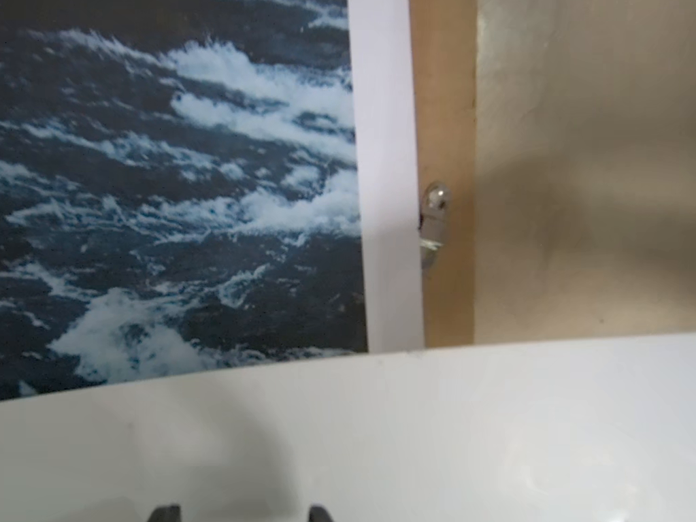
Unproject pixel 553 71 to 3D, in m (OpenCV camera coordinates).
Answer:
(0.056, -0.050, 0.149)

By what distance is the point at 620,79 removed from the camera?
0.158 meters

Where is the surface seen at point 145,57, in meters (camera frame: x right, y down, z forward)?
(-0.048, -0.045, 0.101)

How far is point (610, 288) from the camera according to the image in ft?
0.539

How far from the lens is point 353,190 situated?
4.92 inches

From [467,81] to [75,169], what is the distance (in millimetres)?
106

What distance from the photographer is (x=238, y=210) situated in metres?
0.113

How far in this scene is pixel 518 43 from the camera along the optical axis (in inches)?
5.65

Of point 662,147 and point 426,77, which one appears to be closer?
point 426,77

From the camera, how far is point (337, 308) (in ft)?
0.414

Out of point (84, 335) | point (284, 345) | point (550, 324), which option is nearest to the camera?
point (84, 335)

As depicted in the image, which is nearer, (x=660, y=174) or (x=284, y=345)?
(x=284, y=345)

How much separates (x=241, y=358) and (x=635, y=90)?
0.138 m

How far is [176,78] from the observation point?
0.343 feet

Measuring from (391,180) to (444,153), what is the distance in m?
0.017

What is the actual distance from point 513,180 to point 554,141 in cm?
1.7

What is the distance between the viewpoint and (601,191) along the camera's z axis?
0.524 ft
